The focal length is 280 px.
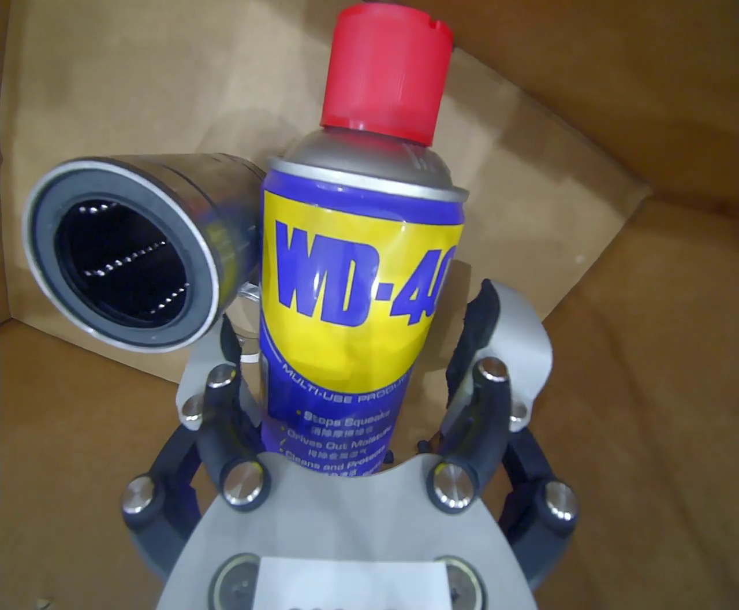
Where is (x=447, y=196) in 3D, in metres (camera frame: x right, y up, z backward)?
(0.022, 0.025, -0.067)

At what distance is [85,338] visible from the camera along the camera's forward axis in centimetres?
15.6

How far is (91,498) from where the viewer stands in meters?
0.110

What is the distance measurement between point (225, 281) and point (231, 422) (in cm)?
3.6

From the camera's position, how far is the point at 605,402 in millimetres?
102

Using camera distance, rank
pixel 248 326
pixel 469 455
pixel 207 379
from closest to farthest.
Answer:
pixel 469 455 < pixel 207 379 < pixel 248 326

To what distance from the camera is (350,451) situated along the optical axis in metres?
0.093

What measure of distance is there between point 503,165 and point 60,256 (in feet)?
0.496

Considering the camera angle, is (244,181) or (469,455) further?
(244,181)

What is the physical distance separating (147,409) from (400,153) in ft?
0.612

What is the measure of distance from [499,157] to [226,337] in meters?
0.129

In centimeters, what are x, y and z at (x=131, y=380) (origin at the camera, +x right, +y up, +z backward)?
(-13.7, -5.1, -16.1)

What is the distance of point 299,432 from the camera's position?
8.9 centimetres

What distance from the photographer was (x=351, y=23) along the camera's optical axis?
0.200 feet

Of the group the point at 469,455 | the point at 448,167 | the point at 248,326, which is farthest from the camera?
the point at 248,326

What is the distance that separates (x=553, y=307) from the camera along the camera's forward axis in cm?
14.4

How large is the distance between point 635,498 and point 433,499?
86 millimetres

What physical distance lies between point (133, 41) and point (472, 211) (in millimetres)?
150

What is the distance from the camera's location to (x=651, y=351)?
94mm

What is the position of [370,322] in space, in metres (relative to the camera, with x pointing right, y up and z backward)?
(0.003, -0.007, -0.072)

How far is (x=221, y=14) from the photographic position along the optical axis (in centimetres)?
9.0

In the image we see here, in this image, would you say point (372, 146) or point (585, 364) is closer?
point (372, 146)

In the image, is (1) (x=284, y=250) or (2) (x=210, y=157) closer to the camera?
(1) (x=284, y=250)
